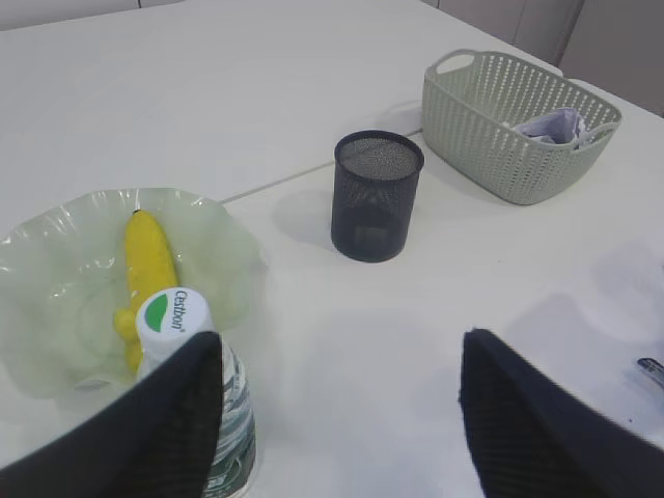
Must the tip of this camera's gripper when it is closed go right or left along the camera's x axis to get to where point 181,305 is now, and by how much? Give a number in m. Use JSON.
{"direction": "left", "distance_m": 0.072}

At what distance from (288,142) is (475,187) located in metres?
0.240

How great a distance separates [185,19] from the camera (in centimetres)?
91.7

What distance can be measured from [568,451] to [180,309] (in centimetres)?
19.0

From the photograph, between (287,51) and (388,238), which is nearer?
(388,238)

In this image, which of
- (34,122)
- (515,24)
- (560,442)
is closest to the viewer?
(560,442)

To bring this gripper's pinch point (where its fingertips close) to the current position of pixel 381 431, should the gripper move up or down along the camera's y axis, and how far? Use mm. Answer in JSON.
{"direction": "down", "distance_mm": 116}

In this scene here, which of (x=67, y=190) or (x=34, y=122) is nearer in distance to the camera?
(x=67, y=190)

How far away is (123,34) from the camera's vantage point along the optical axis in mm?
855

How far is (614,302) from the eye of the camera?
48.6 centimetres

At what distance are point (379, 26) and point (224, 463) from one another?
849mm

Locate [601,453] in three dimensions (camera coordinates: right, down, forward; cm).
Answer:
(3.7, 3.0, 7.0)

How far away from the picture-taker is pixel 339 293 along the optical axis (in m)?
0.476

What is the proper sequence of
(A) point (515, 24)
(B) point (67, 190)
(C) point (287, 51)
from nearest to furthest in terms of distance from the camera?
1. (B) point (67, 190)
2. (C) point (287, 51)
3. (A) point (515, 24)

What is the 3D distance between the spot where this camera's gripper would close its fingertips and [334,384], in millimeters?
299

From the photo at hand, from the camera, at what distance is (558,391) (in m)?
0.090

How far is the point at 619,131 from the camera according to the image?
724 mm

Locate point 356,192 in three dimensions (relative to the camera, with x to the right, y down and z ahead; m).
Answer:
(0.020, -0.035, 0.454)

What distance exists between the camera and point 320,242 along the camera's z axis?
1.719 feet

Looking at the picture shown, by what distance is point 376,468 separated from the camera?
1.178 feet

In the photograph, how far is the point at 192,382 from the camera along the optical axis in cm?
9.7

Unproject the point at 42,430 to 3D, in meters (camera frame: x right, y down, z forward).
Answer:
(-0.208, 0.142, 0.367)

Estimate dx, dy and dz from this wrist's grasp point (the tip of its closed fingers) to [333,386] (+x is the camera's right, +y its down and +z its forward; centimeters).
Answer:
(-0.2, 9.1, 28.3)

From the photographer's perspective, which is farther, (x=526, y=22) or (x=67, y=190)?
(x=526, y=22)

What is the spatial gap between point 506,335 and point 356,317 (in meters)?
0.133

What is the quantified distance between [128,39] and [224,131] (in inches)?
12.51

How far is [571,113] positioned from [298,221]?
0.330 meters
